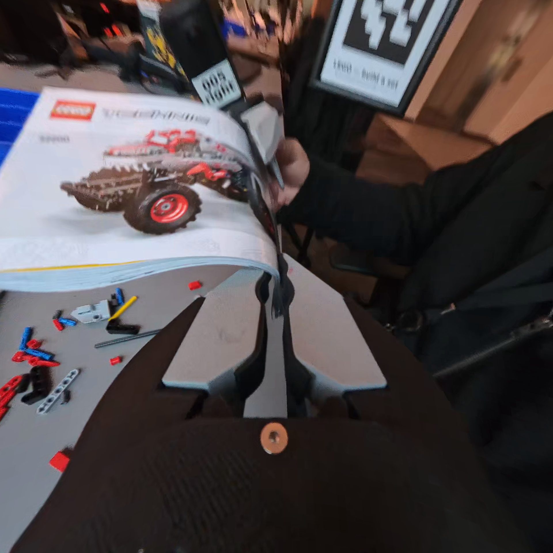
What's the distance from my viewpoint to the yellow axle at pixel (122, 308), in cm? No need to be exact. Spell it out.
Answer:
twenty-eight centimetres
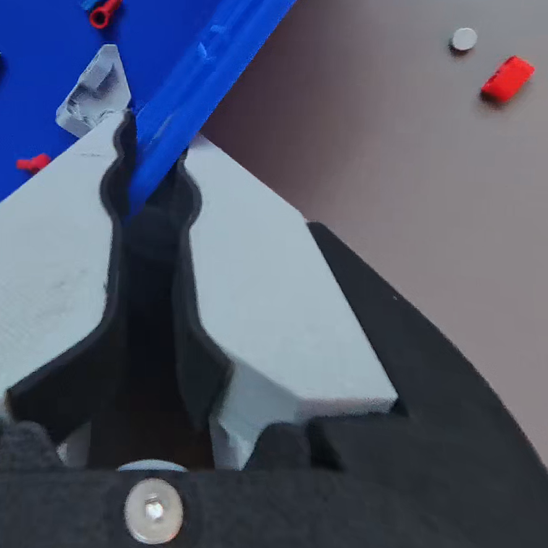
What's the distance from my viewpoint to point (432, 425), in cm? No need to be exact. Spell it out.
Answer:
seven centimetres
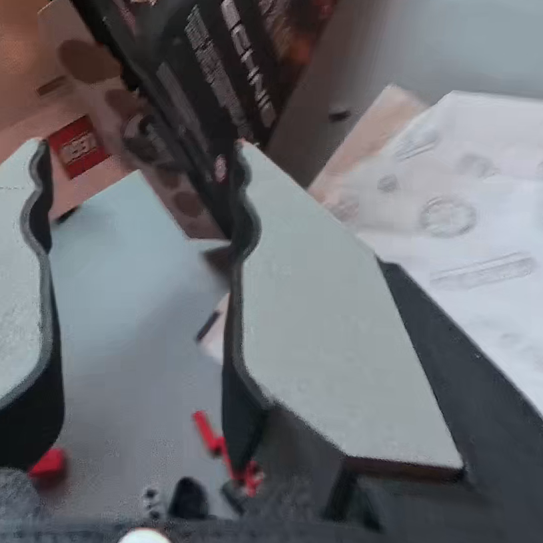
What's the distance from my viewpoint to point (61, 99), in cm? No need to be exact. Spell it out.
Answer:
nineteen centimetres
